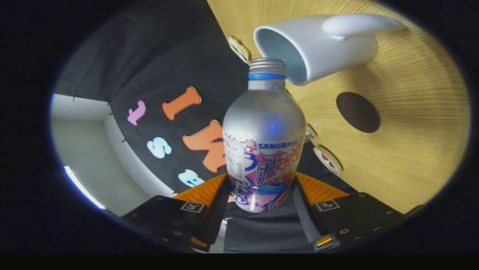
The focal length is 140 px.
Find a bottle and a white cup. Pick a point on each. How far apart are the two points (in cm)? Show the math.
Bottle: pixel (263, 135), depth ~ 8.8 cm
White cup: pixel (318, 47), depth ~ 7.3 cm
Offset across the image ~ 7.2 cm
Depth offset = 8.8 - 7.3 = 1.5 cm
Straight-line distance = sqrt(offset across the image**2 + depth offset**2) = sqrt(7.2**2 + 1.5**2) = 7.4 cm
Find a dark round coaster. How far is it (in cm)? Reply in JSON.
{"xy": [358, 112], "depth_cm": 19.6}
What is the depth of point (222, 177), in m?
0.133
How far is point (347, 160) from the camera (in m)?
0.389
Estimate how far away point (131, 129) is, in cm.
85.7
